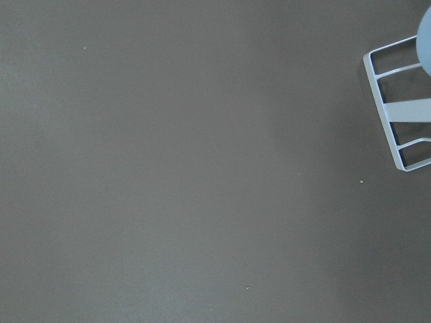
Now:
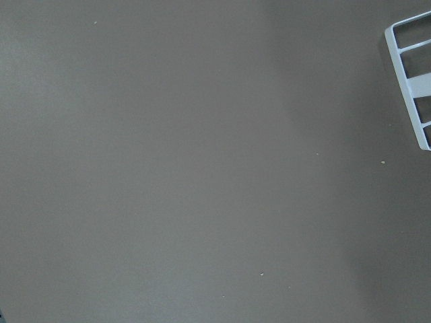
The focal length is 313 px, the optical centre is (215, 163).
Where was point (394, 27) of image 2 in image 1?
[371, 54]
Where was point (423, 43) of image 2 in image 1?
[400, 69]
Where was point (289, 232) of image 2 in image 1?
[273, 248]
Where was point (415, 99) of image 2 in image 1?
[391, 122]
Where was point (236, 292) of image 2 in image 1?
[223, 305]
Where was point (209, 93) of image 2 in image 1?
[196, 116]
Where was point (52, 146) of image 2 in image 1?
[43, 166]
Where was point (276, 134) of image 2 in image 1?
[260, 155]
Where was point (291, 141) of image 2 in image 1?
[275, 162]
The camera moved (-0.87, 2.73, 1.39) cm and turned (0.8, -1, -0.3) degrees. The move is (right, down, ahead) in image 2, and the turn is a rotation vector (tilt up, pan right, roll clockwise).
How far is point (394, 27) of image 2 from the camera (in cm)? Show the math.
Same point in image 1: (371, 54)
Lens distortion: small
Corrected for the turn = (371, 54) rotated by (-0.8, 1, 0.3) degrees = (378, 59)
Parallax in y = 59 - 27 = 32 px
Pixels from centre = 59 - 163 = -104 px
Depth = (focal length × move down - pixels from centre × move ahead) / parallax = (313 × 2.73 - (-104) × 1.39) / 32 = (854.49 - (-144.56)) / 32 = 999.05 / 32 = 31.2 cm
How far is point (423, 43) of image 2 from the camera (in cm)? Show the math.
Same point in image 1: (400, 69)
Lens distortion: small
Corrected for the turn = (400, 69) rotated by (-0.8, 1, 0.3) degrees = (407, 74)
Parallax in y = 74 - 43 = 31 px
Pixels from centre = 74 - 163 = -89 px
Depth = (focal length × move down - pixels from centre × move ahead) / parallax = (313 × 2.73 - (-89) × 1.39) / 31 = (854.49 - (-123.71)) / 31 = 978.2 / 31 = 31.6 cm
